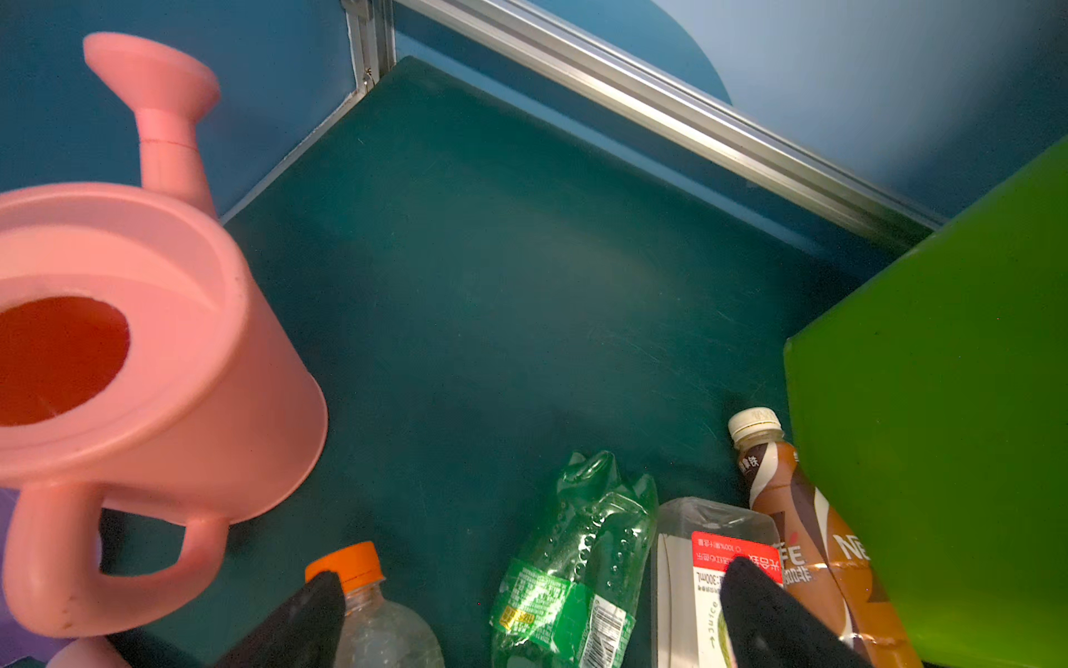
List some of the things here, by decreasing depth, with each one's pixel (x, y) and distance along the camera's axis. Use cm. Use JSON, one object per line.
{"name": "brown coffee bottle", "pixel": [826, 567], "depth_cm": 20.7}
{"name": "clear rectangular plastic bottle", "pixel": [689, 628], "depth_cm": 19.1}
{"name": "green plastic bottle", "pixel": [568, 598], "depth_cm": 18.8}
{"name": "clear bottle orange cap", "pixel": [357, 566], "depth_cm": 16.4}

